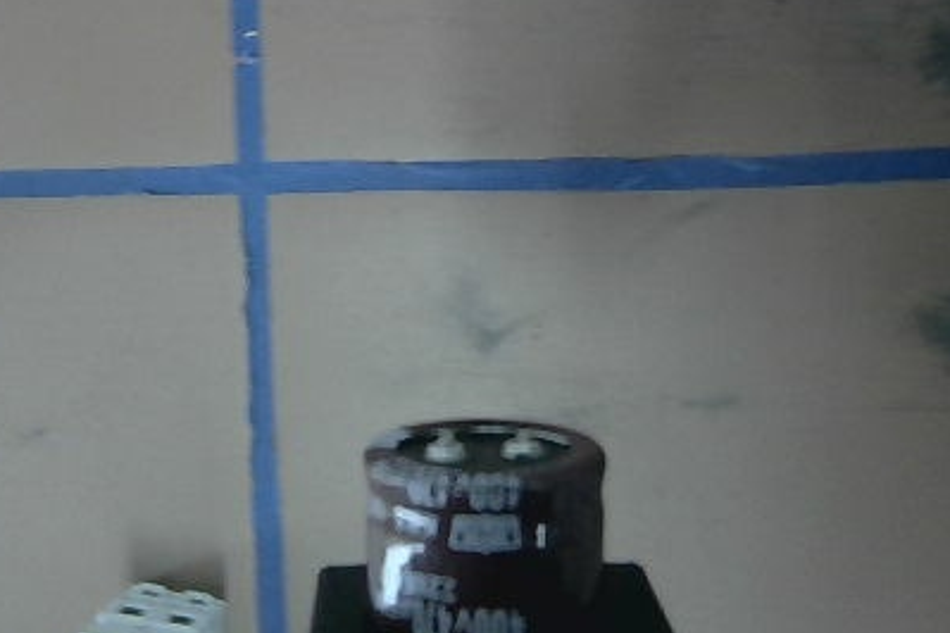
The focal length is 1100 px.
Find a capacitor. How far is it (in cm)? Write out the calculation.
Pixel: (484, 565)
Opposite edges: (375, 612), (591, 612)
Span in the image = 591 - 375 = 216 px
Real span ≈ 2.7 cm
Distance = focal length · real span / span in the image = 1100 · 2.7 / 216 = 13.8 cm
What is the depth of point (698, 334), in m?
0.357
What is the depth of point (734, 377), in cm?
35.7
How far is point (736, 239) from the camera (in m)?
0.352
